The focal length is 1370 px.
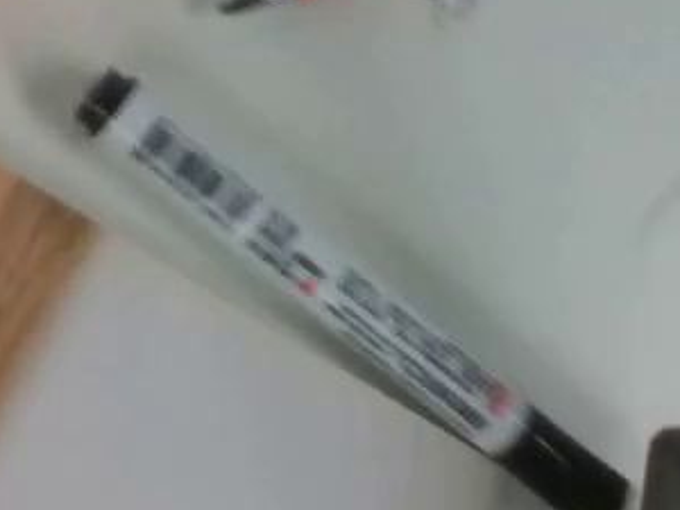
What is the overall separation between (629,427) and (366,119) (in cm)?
9.0

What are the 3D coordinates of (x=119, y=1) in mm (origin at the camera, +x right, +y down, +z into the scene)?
(-44, -50, 268)

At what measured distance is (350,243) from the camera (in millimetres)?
287

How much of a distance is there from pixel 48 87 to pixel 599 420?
0.458ft

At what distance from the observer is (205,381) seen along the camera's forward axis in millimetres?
272

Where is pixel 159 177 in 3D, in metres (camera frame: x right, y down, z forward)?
(-0.036, -0.015, 0.270)

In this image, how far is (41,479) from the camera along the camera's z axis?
256mm

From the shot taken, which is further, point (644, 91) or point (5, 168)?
point (644, 91)

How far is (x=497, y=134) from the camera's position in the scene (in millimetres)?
302

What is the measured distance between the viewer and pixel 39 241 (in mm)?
257

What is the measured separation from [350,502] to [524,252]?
0.067 m

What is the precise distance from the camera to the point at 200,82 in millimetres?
276

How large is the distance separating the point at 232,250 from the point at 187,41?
0.043 meters

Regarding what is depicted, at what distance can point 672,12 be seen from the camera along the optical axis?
322 millimetres

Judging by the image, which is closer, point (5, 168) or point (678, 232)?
point (5, 168)

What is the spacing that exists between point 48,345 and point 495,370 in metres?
0.098

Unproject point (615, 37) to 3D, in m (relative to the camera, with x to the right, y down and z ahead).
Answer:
(0.062, -0.049, 0.315)

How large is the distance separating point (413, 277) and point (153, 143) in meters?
0.064

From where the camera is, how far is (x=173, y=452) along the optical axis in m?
0.268

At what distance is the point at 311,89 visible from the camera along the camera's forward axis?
0.286 m

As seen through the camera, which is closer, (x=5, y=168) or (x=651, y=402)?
(x=5, y=168)
